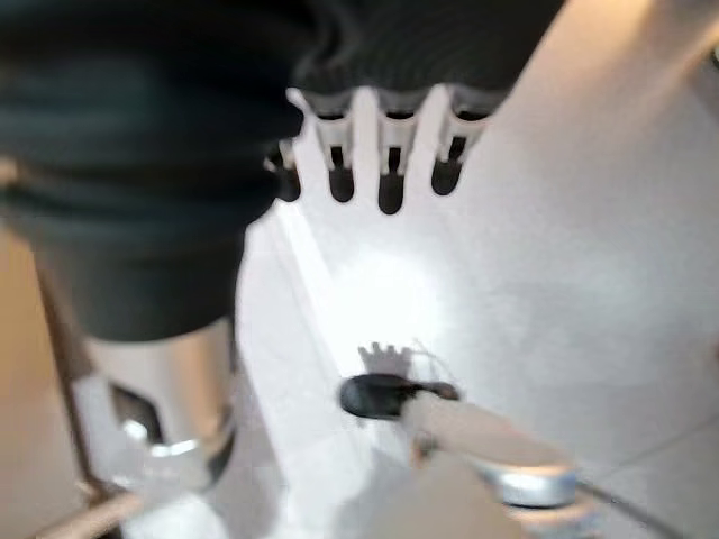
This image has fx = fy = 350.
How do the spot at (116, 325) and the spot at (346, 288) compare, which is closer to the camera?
The spot at (116, 325) is in front.
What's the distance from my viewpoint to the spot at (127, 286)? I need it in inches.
It's 3.2 in away.
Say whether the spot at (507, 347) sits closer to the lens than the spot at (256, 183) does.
No
